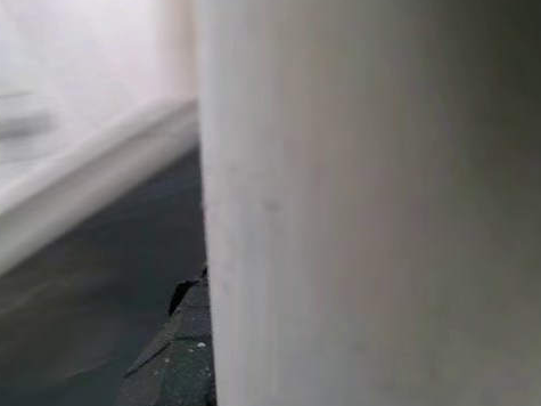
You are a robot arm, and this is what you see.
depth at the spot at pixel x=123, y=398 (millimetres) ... 66
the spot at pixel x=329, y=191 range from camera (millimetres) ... 47
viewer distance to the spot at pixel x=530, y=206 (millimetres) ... 44
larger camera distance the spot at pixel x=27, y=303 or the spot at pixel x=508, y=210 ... spot at pixel x=27, y=303
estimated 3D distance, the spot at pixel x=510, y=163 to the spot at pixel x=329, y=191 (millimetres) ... 17
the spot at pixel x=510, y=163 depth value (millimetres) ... 43
